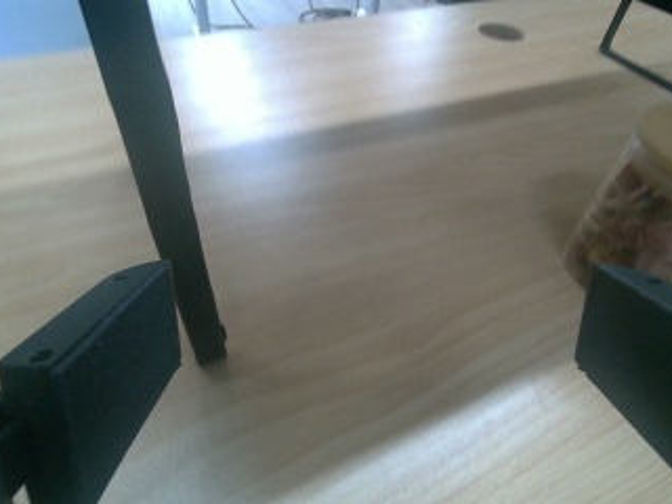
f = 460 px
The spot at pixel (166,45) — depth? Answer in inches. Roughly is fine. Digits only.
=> 16
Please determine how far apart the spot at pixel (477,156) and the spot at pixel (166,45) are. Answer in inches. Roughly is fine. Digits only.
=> 12
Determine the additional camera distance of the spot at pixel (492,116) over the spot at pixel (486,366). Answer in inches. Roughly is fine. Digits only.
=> 6
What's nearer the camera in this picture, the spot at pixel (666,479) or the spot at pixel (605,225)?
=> spot at pixel (666,479)
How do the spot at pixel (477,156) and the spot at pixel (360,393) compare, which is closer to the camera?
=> spot at pixel (360,393)
